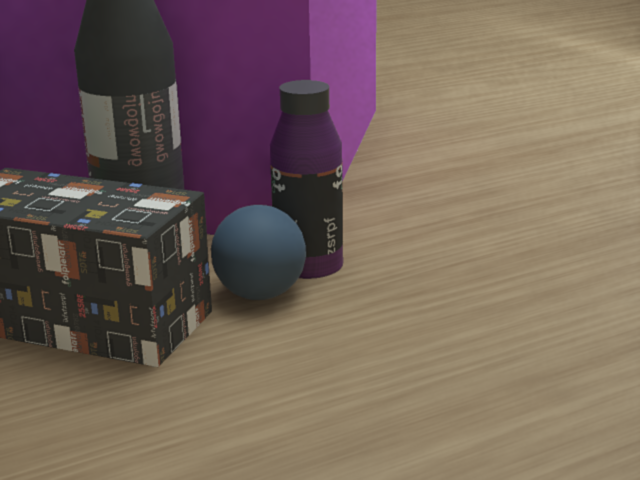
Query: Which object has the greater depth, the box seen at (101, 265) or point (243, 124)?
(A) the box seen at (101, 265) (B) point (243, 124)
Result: (B) point (243, 124)
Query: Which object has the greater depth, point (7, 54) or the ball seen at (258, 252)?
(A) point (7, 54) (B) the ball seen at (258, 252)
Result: (A) point (7, 54)
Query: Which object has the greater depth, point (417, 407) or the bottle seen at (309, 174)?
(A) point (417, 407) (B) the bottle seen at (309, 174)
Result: (B) the bottle seen at (309, 174)
